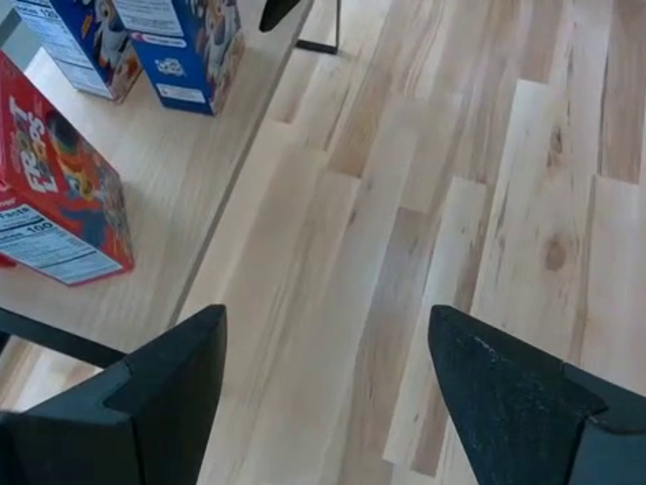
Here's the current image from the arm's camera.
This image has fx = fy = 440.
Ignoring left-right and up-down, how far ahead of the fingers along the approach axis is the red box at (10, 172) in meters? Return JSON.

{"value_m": 0.079}

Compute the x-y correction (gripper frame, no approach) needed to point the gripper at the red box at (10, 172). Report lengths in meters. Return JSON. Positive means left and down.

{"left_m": 0.124, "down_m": -0.024}

